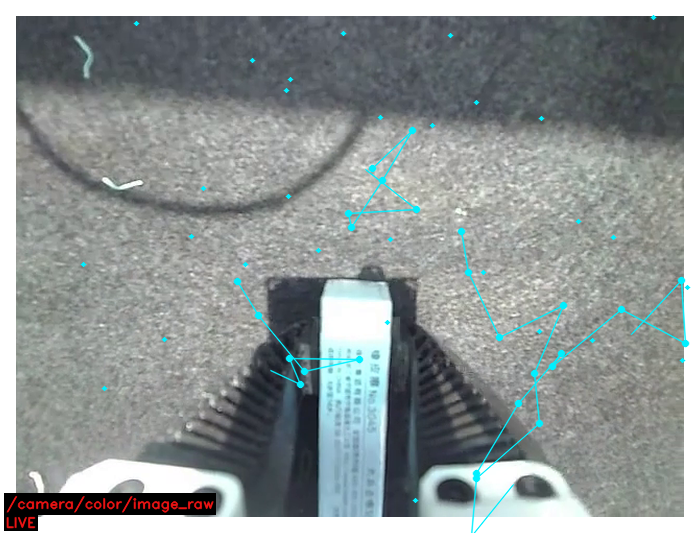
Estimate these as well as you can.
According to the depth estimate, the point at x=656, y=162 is 108 mm from the camera.
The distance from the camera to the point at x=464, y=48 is 101 mm.
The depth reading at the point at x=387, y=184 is 108 mm.
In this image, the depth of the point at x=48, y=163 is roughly 107 mm.
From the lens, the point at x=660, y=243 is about 112 mm away.
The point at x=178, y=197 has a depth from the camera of 109 mm.
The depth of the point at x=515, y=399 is 122 mm.
